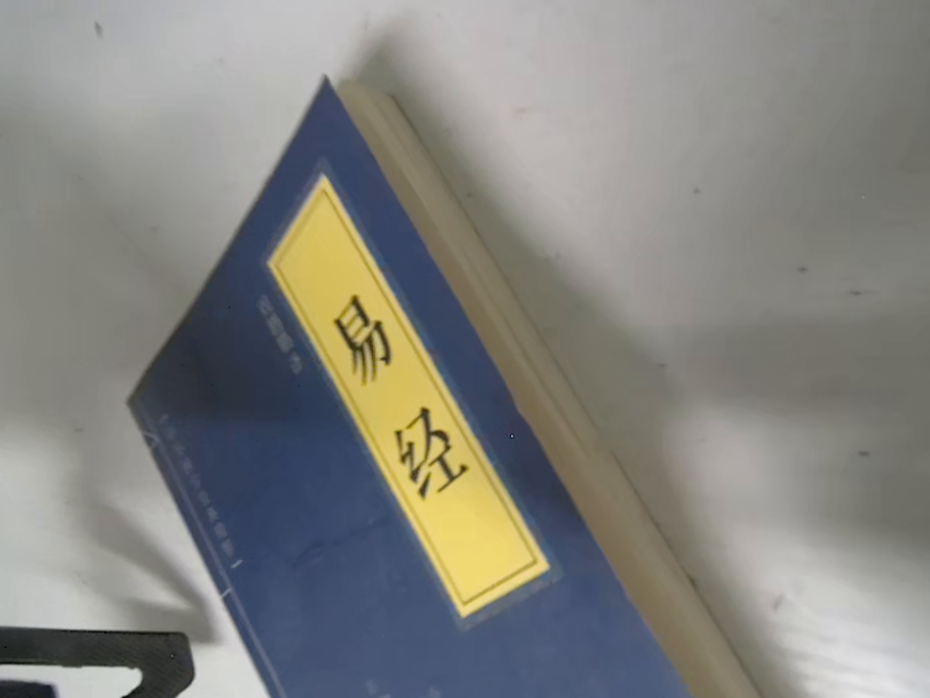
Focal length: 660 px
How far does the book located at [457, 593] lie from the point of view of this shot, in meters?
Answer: Roughly 0.14 m from the viewpoint.
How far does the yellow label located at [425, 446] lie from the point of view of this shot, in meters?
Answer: Roughly 0.14 m from the viewpoint.
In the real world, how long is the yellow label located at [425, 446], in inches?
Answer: Around 4 in long.
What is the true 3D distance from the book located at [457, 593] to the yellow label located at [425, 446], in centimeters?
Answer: ~3 cm
